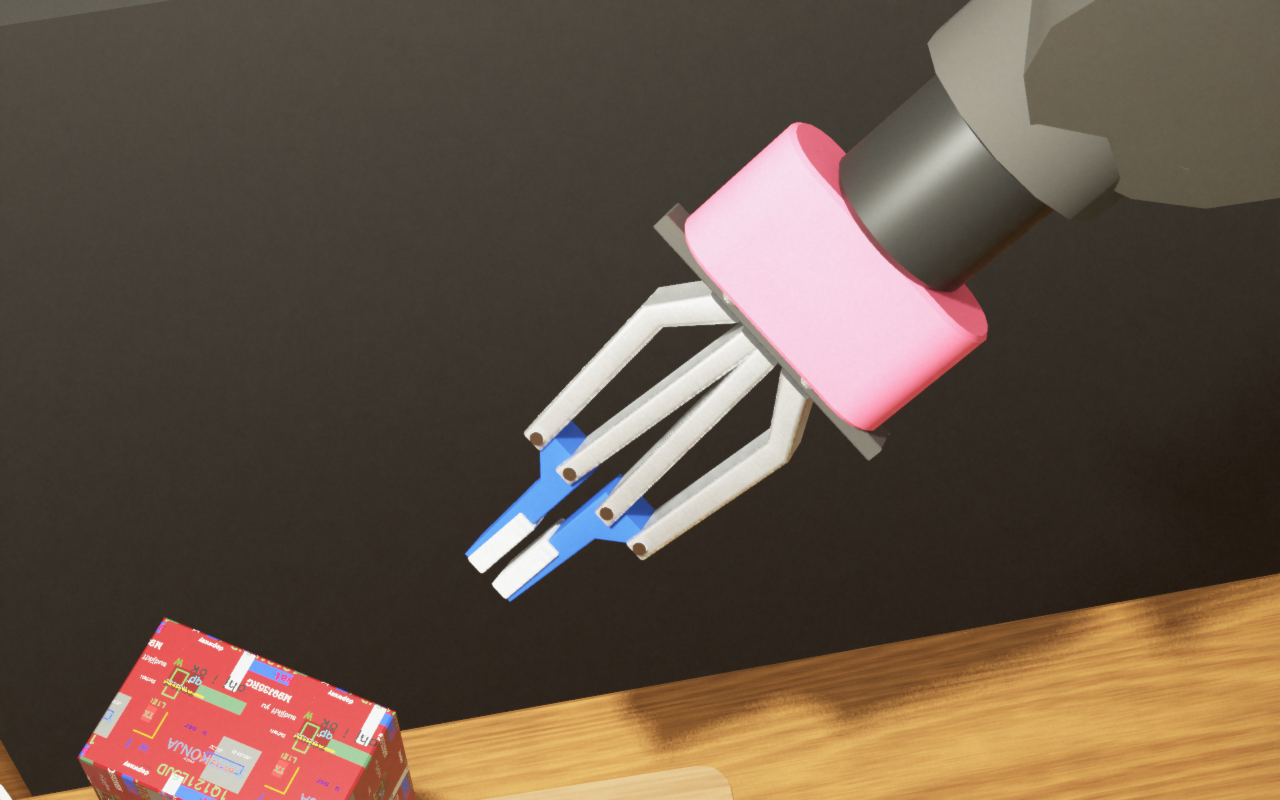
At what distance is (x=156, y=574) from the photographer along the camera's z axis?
140.6 cm

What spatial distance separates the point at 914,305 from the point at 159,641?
31.2 cm

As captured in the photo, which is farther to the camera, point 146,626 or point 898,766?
point 146,626

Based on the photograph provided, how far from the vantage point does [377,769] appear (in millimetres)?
822

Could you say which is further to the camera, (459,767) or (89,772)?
(459,767)

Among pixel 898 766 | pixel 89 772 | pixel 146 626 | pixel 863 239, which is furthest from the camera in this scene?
pixel 146 626

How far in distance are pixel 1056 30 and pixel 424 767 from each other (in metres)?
0.49

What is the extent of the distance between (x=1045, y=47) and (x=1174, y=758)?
0.46 m

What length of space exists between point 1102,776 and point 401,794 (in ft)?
0.98

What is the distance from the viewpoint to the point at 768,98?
3.761ft

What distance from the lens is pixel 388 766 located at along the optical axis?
834mm

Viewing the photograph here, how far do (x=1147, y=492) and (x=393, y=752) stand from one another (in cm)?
83.7

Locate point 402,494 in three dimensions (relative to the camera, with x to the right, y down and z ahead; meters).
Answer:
(-0.138, 0.055, 1.383)

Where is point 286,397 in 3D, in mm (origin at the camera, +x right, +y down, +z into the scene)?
(-190, -1, 1279)

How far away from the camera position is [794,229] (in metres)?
0.68

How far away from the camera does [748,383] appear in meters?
0.71

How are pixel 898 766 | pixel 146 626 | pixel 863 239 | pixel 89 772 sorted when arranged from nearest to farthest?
pixel 863 239 → pixel 89 772 → pixel 898 766 → pixel 146 626

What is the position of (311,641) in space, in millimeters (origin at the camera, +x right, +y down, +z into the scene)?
(-208, 153, 1509)

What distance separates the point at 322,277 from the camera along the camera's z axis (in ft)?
3.93

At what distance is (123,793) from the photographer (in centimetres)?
82.2

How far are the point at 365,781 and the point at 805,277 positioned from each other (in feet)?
0.83

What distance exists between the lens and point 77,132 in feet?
3.52
